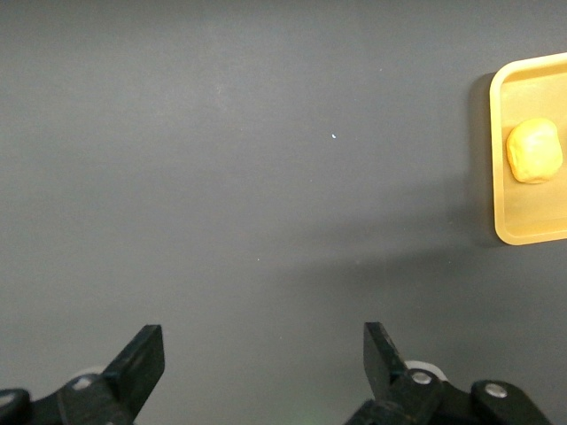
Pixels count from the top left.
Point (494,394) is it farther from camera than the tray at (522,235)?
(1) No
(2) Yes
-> (1)
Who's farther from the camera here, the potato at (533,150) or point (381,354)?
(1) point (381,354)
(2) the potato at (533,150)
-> (2)
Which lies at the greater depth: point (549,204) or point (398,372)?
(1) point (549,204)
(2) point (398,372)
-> (1)
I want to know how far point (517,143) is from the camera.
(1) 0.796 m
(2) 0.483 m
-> (2)
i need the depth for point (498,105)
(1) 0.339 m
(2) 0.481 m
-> (2)
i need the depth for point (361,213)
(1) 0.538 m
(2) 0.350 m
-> (1)
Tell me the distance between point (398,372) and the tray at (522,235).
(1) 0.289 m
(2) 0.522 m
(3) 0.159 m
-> (2)
